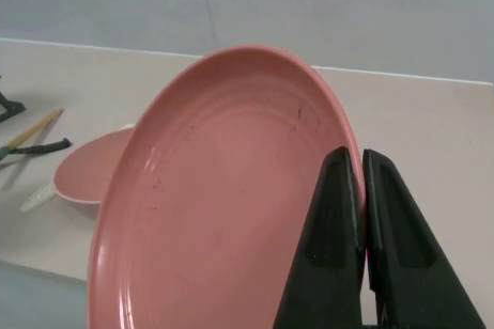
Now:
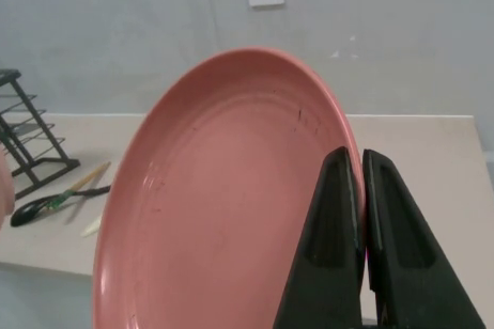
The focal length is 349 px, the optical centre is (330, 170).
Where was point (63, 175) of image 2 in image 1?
[1, 123]
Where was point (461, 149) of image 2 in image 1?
[478, 122]
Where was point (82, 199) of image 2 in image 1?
[25, 158]
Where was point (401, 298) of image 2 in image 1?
on the gripper
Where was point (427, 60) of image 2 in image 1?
[449, 10]
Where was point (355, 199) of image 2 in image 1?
on the gripper
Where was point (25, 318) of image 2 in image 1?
out of view
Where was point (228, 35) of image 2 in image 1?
out of view
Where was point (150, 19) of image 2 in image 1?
out of view
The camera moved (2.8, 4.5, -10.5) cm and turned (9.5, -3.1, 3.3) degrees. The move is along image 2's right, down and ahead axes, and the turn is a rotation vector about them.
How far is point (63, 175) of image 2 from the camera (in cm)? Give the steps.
Same point in image 1: (1, 123)
Lens distortion: too large to triangulate
Estimated depth ≈ 80.1 cm
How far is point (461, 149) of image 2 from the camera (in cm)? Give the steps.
Same point in image 1: (478, 122)
Lens distortion: small
With the camera's turn undone = (478, 122) rotated by (-9.5, 3.1, -3.3) degrees = (498, 171)
Shift in x = 498 − 461 = 37 px
Pixels from centre = 498 − 330 = 168 px
Depth = (focal length × move right − pixels from centre × move ahead) ÷ shift = (349 × 2.8 − 168 × (-10.5)) ÷ 37 = (977.2 − (-1764)) ÷ 37 = 2741.2 ÷ 37 = 74.1 cm
